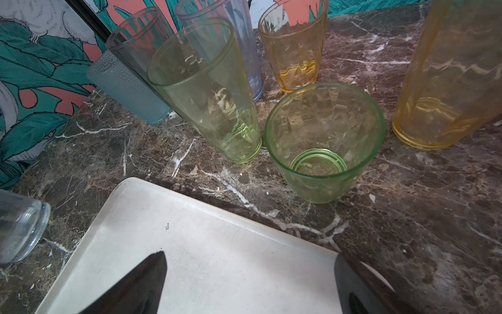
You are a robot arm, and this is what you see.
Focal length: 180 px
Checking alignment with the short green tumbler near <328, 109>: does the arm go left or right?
right
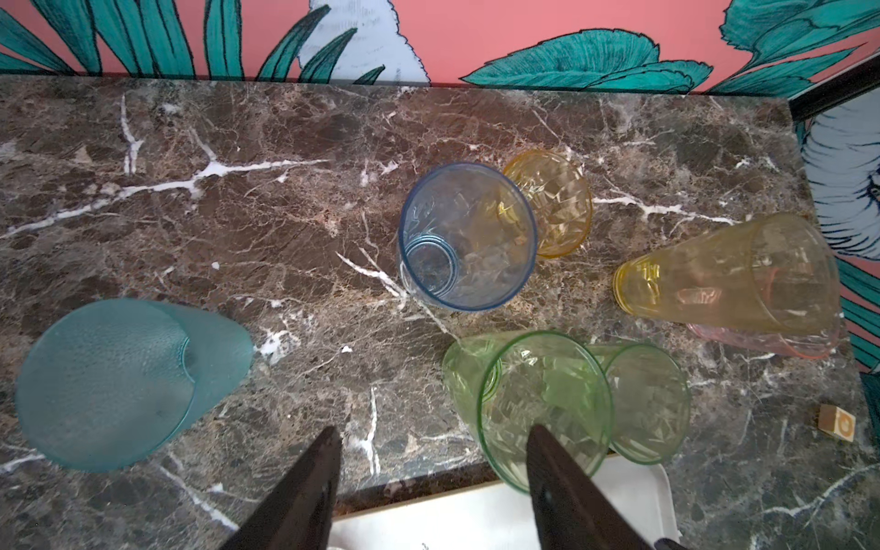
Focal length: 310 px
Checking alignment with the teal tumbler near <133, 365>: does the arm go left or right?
left
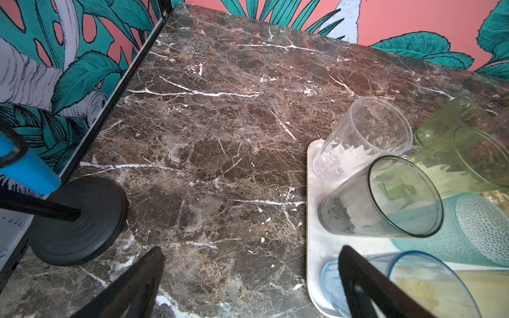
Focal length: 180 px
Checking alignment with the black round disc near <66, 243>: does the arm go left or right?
left
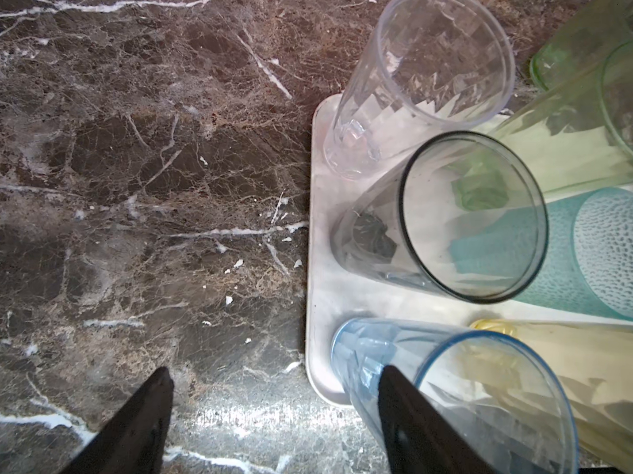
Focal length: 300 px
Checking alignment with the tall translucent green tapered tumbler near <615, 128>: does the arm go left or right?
right
